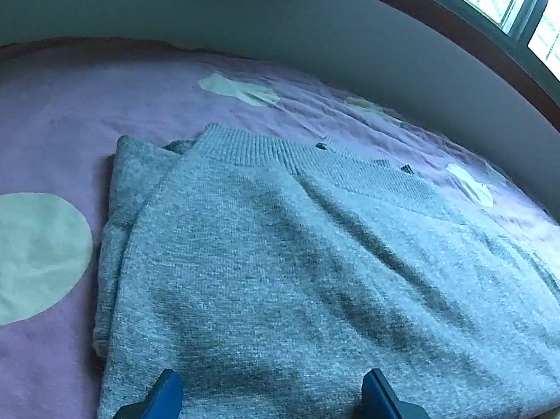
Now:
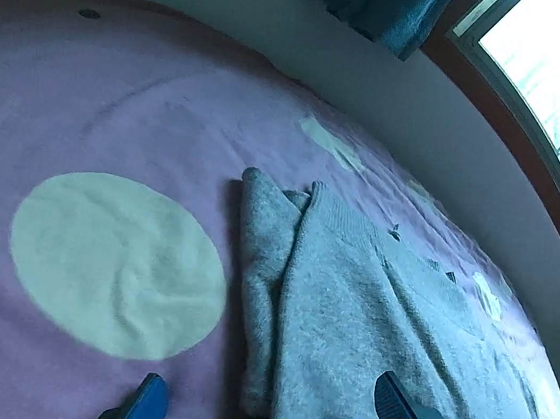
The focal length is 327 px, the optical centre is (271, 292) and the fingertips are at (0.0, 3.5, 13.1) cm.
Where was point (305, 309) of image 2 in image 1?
[165, 240]
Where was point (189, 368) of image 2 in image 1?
[51, 324]
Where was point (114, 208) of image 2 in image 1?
out of view
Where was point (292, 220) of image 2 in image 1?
[169, 166]
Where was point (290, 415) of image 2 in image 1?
[130, 352]
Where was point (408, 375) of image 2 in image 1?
[325, 272]
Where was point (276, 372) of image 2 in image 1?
[114, 309]
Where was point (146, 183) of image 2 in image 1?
[26, 190]
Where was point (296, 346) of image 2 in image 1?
[144, 280]
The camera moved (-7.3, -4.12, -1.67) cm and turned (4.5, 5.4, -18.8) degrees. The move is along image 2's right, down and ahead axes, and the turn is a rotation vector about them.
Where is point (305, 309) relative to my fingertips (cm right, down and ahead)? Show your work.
Match in image 1: (165, 240)
Lens distortion: small
Corrected for the turn = (165, 240) rotated by (-4.5, -5.4, 18.8) degrees = (151, 227)
Shift in x = 151 − 305 = -154 px
Pixels from centre = 151 − 271 = -120 px
Depth = (focal length × move right − pixels from centre × move ahead) / shift = (327 × (-7.3) − (-120) × (-1.67)) / (-154) = (-2387.1 − 200.4) / (-154) = -2587.5 / (-154) = 16.8 cm
Right of the camera = (x − centre x) × depth / focal length = (305 − 271) × 16.8 / 327 = 1.7 cm
Down from the camera = (y − centre y) × depth / focal length = (309 − 292) × 16.8 / 327 = 0.9 cm
From the fingertips = (right, down, depth) − fingertips = (1.7, 0.9, 16.8) − (0.0, 3.5, 13.1) = (1.7, -2.6, 3.7) cm
If I closed now, would that point be between the fingertips? no
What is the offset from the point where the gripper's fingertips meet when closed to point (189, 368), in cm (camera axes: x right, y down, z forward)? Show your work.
Match in image 1: (51, 324)
Lens distortion: too large to triangulate
Estimated depth ≈ 12.4 cm
Right of the camera ≈ -3.3 cm
Down from the camera ≈ 3.0 cm
From the fingertips = (right, down, depth) − fingertips = (-3.3, 3.0, 12.4) − (0.0, 3.5, 13.1) = (-3.3, -0.5, -0.7) cm
If I closed now, would that point be between the fingertips? maybe
